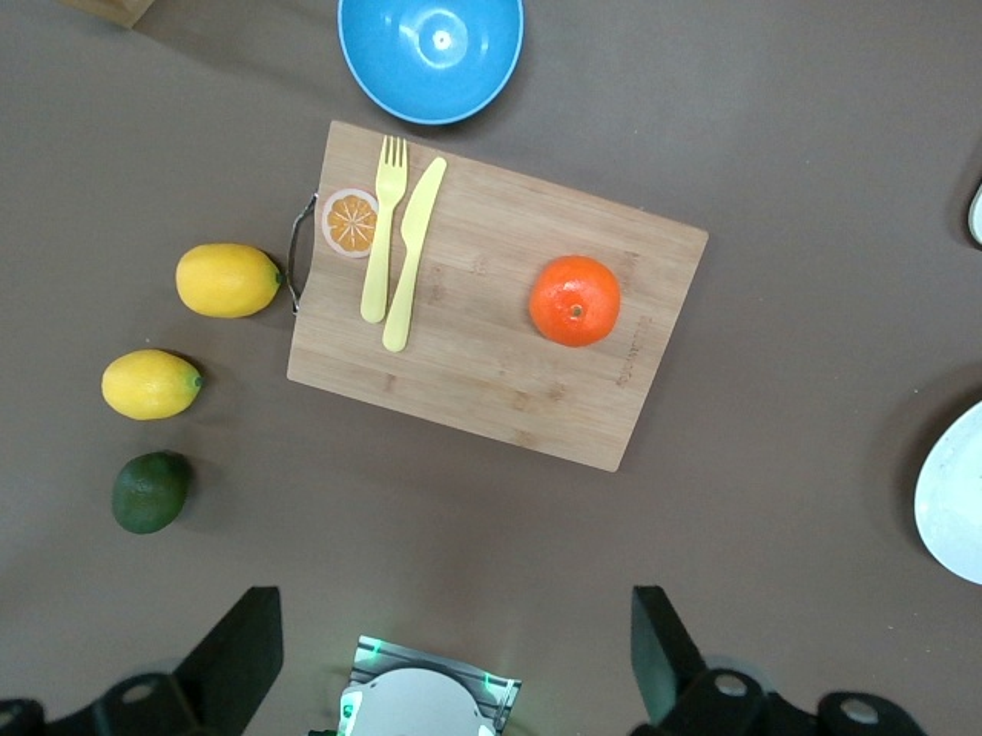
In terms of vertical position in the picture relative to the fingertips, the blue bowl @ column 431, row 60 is further up.
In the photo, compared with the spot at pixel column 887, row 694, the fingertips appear higher.
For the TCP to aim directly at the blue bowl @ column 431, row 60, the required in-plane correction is 41 millimeters left and 284 millimeters up.
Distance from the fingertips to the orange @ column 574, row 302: 331 millimeters.
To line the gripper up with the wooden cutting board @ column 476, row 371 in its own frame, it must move 31 millimeters up.
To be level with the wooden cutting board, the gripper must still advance 390 millimeters.
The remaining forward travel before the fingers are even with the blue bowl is 331 millimeters.
